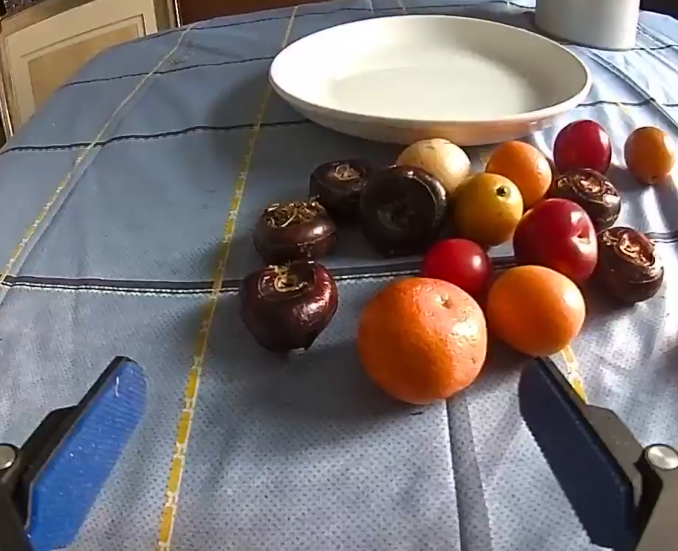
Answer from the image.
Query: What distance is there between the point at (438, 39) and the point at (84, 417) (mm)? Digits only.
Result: 451
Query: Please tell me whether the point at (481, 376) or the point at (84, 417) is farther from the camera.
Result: point at (481, 376)
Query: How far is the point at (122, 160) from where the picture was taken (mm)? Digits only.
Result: 325
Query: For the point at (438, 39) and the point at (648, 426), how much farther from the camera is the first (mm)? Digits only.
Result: 267
